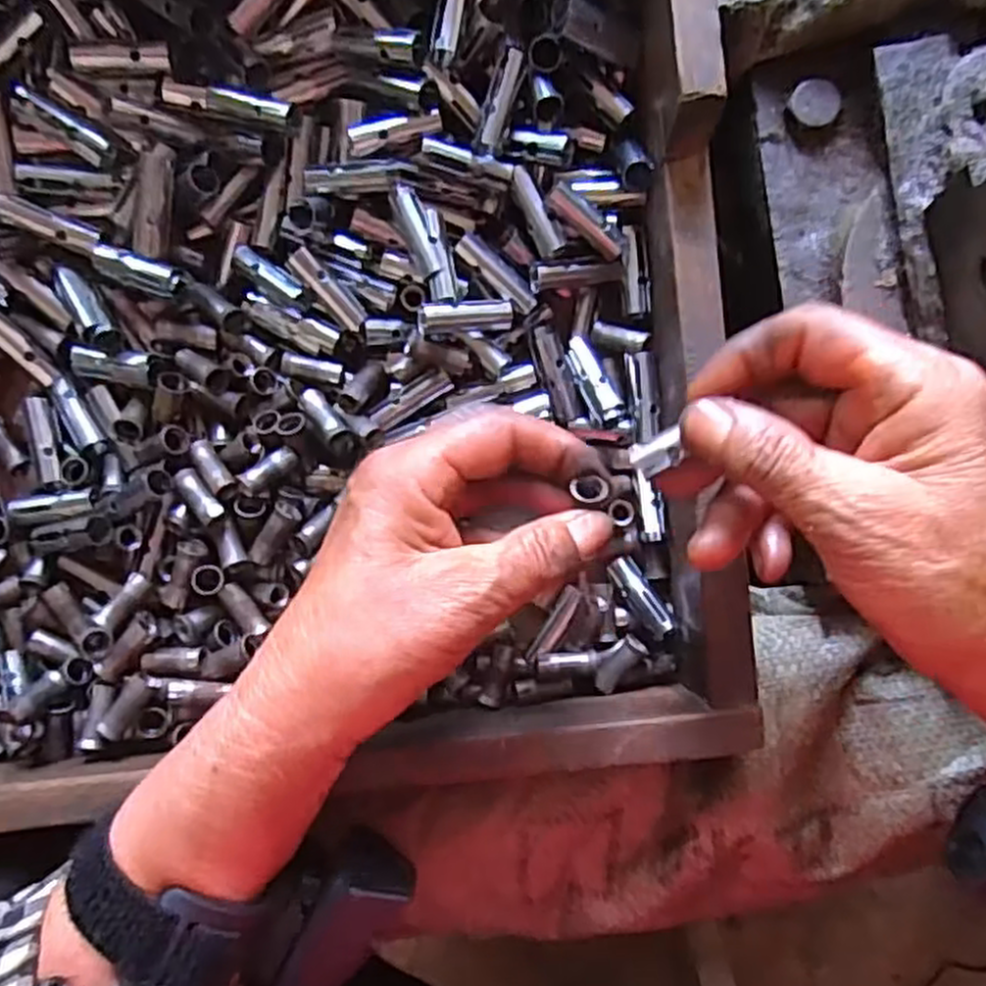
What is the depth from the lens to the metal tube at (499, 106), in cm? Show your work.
Opposite edges: (516, 46), (481, 153)
Physical size across the view ≈ 4.4 cm
Size in pixels = √((516 − 481)² + (153 − 46)²) = 113 px
Focal length ≈ 790 px
Depth = focal length × physical size / size in pixels = 790 × 4.4 / 113 = 30.8 cm
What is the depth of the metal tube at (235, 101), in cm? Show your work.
Opposite edges: (159, 89), (294, 118)
Physical size across the view ≈ 5.3 cm
Size in pixels = √((294 − 159)² + (118 − 89)²) = 138 px
Depth = focal length × physical size / size in pixels = 790 × 5.3 / 138 = 30.3 cm
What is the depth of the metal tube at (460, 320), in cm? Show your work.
Opposite edges: (417, 320), (514, 314)
Physical size across the view ≈ 3.9 cm
Size in pixels = √((514 − 417)² + (320 − 314)²) = 97 px
Depth = focal length × physical size / size in pixels = 790 × 3.9 / 97 = 31.8 cm
